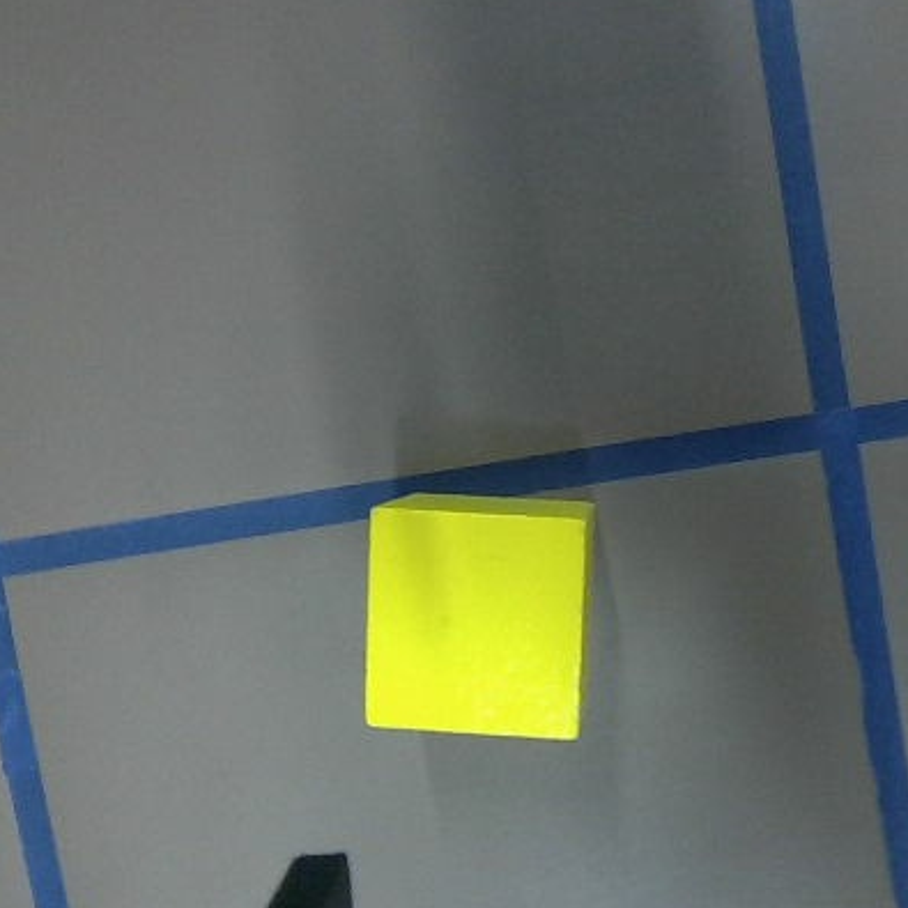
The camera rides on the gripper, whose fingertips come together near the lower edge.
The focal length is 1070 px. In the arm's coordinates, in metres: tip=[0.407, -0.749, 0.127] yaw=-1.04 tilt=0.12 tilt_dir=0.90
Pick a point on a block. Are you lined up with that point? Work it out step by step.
Block: at (476, 578)
Going straight down, the gripper lands at: (658, 696)
Gap right in the image ≈ -0.042 m
Gap up in the image ≈ 0.037 m
Image right, in the arm's axes = (cos(yaw), sin(yaw)) = (cos(-1.04), sin(-1.04)) = (0.506, -0.862)
Image up, in the arm's axes = (-sin(yaw), cos(yaw)) = (0.862, 0.506)
Move = gap right × image right + gap up × image up = -0.042 × (0.506, -0.862) + 0.037 × (0.862, 0.506) = (0.011, 0.055) m
New position = tip + move = (0.407, -0.749) + (0.011, 0.055) = (0.418, -0.694) m
Length of the move = √(0.011² + 0.055²) = 0.056 m
Lined up (within 0.02 m)? 0.056 ≥ 0.02, so no
